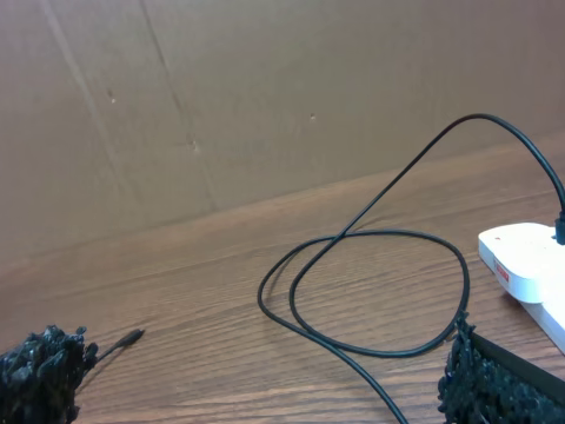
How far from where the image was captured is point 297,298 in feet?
1.309

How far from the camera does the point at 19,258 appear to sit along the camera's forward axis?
0.711 meters

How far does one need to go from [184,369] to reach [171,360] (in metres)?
0.021

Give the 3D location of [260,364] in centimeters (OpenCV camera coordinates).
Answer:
(-1.9, 13.3, 33.3)

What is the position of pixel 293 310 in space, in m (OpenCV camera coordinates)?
(0.011, 0.098, 0.381)

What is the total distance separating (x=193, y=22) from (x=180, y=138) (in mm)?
171

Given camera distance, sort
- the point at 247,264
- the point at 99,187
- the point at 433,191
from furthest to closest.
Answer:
the point at 99,187 > the point at 433,191 > the point at 247,264

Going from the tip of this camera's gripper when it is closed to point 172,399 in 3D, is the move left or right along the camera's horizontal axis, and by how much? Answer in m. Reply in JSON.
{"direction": "left", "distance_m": 0.090}

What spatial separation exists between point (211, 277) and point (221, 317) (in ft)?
0.279

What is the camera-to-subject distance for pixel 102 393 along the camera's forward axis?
34.8 centimetres

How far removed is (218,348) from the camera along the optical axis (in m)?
0.364

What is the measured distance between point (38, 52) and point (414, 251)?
1.970 ft

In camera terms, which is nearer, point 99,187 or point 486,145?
point 486,145

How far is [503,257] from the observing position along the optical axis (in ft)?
0.994

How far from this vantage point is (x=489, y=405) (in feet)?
0.271

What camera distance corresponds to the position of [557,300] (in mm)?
281

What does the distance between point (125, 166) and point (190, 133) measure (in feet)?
0.422

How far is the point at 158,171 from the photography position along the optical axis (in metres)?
0.632

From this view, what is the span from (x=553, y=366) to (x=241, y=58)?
0.502 m

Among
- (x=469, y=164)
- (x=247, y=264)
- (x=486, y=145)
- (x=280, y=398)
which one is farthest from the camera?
(x=486, y=145)

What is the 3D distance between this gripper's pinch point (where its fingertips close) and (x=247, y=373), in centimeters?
25.7

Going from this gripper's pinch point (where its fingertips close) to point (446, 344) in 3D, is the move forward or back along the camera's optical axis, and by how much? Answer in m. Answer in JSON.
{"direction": "forward", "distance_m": 0.209}

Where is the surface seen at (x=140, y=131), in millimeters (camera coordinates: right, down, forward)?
(-229, -130, 605)

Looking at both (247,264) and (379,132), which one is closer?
(247,264)

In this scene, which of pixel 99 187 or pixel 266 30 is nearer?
pixel 266 30

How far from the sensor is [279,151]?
0.612 m

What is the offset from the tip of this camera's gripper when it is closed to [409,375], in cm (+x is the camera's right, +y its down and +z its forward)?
(9.8, 8.7, 19.3)
